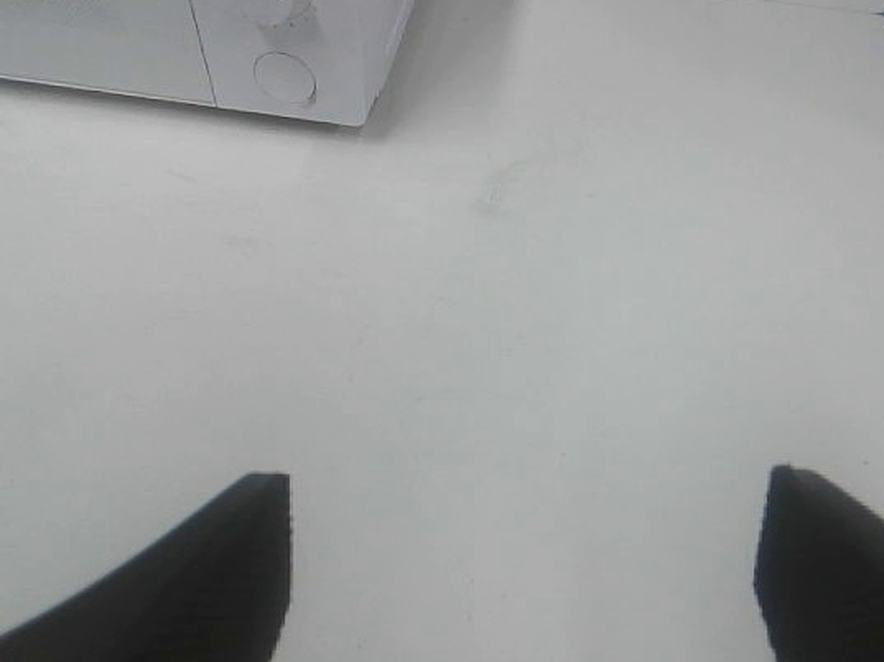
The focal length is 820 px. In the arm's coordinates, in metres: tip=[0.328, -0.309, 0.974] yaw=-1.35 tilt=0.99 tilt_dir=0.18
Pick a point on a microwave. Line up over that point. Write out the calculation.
Microwave: pixel (249, 37)
Where the gripper would land: below the picture
Error right in the picture: about -0.138 m
Error up in the picture: about 0.358 m
Picture right, in the arm's axes = (cos(yaw), sin(yaw)) = (cos(-1.35), sin(-1.35)) = (0.219, -0.976)
Picture up, in the arm's axes = (-sin(yaw), cos(yaw)) = (0.976, 0.219)
Move = error right * picture right + error up * picture up = -0.138 * (0.219, -0.976) + 0.358 * (0.976, 0.219) = (0.319, 0.213) m
New position = tip + move = (0.328, -0.309) + (0.319, 0.213) = (0.647, -0.096) m
Length of the move = sqrt(0.319^2 + 0.213^2) = 0.384 m
Lined up to begin with (within 0.02 m)? 0.384 >= 0.02, so no
